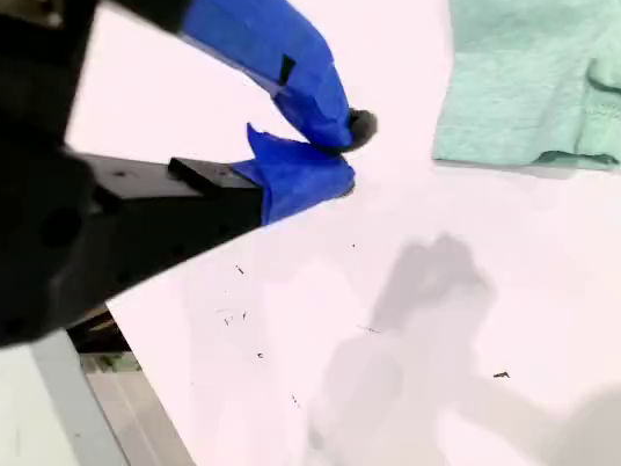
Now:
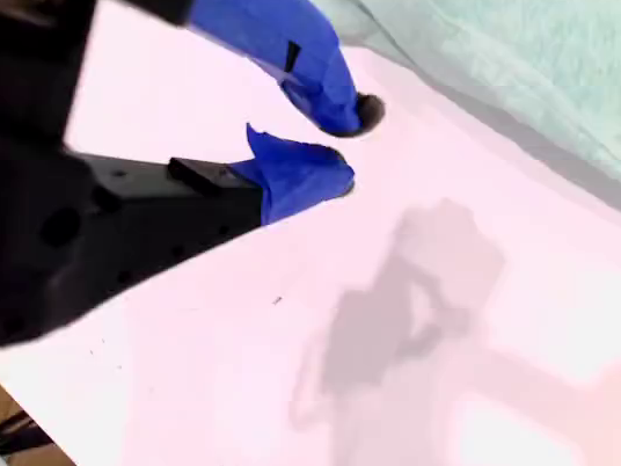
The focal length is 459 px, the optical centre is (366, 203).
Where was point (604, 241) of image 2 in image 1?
out of view
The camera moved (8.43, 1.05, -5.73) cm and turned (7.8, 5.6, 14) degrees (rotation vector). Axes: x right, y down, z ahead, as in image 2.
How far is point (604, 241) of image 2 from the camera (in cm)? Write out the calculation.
In image 1: out of view, so can't triangulate
Depth ≈ 12.3 cm
